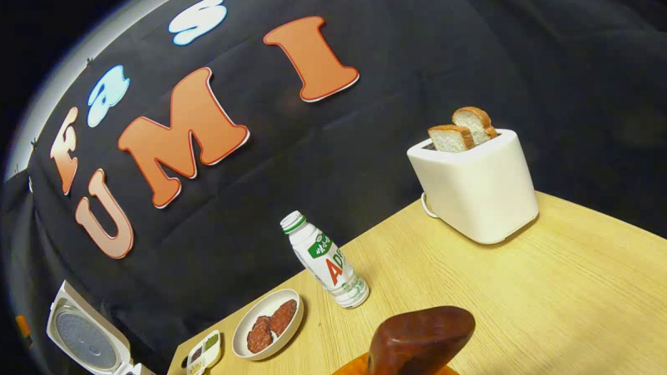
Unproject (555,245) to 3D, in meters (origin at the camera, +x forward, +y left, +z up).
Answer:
(0.263, -0.299, -0.077)

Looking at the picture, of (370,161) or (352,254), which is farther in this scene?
(370,161)

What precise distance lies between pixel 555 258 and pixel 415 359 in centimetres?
31.8

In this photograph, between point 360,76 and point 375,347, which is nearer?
point 375,347

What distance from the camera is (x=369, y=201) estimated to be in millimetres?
761

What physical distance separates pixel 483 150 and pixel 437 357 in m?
0.296

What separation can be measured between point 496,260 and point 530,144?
22.32 inches

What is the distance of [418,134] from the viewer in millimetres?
720

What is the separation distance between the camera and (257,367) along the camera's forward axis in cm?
40.1

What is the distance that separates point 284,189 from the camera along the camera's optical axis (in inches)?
29.64

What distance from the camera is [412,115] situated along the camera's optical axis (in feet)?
2.326

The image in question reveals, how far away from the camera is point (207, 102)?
67.9 cm

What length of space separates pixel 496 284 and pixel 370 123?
565 millimetres

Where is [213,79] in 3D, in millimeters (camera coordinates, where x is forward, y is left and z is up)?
(667, 363, 369)

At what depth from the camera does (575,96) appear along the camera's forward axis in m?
0.494

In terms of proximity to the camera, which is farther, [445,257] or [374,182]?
[374,182]

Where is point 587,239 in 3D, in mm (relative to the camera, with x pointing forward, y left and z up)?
(229, -332, -60)

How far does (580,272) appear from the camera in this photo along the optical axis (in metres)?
0.197

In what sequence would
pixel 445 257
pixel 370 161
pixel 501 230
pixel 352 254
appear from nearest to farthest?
pixel 501 230, pixel 445 257, pixel 352 254, pixel 370 161

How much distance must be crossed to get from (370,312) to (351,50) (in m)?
0.731

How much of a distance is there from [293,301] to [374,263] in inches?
8.08

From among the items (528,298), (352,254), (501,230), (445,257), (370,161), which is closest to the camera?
(528,298)

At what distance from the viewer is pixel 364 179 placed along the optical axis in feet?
2.449
